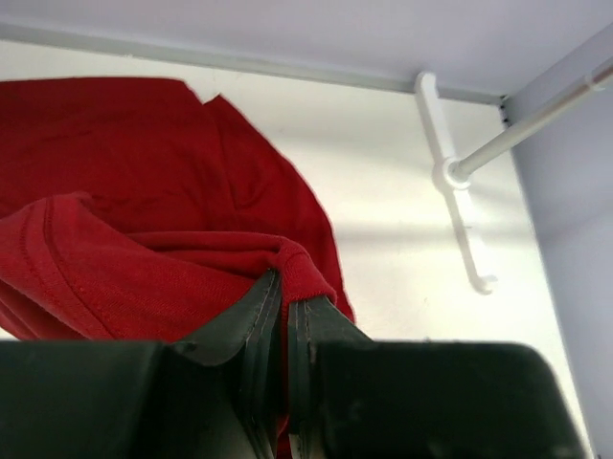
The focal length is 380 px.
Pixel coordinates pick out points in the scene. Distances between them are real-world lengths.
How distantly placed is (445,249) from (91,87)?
536mm

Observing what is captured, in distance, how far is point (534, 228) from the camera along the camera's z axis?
69.9 centimetres

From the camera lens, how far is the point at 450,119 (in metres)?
0.656

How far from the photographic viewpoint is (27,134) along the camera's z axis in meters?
0.419

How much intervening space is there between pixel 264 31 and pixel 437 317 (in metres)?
0.474

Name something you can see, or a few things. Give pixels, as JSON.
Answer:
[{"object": "t-shirt", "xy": [144, 268]}]

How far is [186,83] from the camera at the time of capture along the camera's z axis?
50.3 centimetres

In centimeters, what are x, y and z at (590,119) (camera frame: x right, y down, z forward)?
(47.2, -19.1, 60.7)

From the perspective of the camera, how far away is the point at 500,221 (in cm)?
62.7

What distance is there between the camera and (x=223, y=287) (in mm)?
145

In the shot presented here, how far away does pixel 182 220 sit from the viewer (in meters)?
0.447

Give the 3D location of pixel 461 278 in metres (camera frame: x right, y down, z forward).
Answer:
(0.242, 0.066, 0.568)

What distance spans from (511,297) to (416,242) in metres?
0.188

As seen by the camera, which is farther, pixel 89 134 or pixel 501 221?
pixel 501 221

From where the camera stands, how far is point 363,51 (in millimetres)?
578

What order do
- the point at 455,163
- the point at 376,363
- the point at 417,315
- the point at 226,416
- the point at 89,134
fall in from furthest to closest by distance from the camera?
the point at 455,163, the point at 417,315, the point at 89,134, the point at 226,416, the point at 376,363

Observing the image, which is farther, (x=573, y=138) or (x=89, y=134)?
(x=573, y=138)

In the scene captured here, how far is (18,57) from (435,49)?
579 millimetres
